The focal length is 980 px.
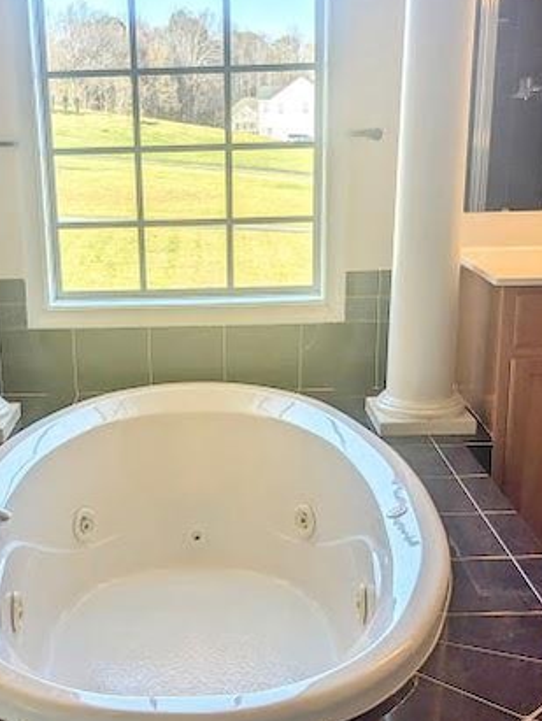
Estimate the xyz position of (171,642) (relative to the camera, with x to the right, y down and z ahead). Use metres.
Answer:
(-0.23, 0.65, 2.18)

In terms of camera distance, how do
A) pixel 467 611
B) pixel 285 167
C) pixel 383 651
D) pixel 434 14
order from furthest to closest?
1. pixel 285 167
2. pixel 434 14
3. pixel 467 611
4. pixel 383 651

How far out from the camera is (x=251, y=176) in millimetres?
3191

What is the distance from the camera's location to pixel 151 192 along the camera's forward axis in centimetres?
319

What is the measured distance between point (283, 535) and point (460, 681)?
1.09 metres

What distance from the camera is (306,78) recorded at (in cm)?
312

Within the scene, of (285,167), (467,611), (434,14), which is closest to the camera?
(467,611)

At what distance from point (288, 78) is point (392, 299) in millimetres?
799

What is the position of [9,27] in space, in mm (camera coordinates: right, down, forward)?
(-783, -993, 2923)

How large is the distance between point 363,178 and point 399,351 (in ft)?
2.04

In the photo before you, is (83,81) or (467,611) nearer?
(467,611)

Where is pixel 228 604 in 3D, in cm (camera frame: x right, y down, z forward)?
(-10, 60, 238)

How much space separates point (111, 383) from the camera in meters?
3.12

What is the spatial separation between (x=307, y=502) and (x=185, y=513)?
36 centimetres

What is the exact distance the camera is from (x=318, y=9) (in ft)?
10.0

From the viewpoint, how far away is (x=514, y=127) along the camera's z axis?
9.97 feet

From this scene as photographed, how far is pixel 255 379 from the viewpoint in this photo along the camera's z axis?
314 cm

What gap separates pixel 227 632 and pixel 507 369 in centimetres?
100

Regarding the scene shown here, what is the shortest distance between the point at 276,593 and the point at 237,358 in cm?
91

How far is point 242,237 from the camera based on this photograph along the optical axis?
3.23 meters

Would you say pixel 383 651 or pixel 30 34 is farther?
pixel 30 34

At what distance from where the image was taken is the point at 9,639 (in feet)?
5.85

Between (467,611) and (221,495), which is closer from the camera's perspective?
(467,611)
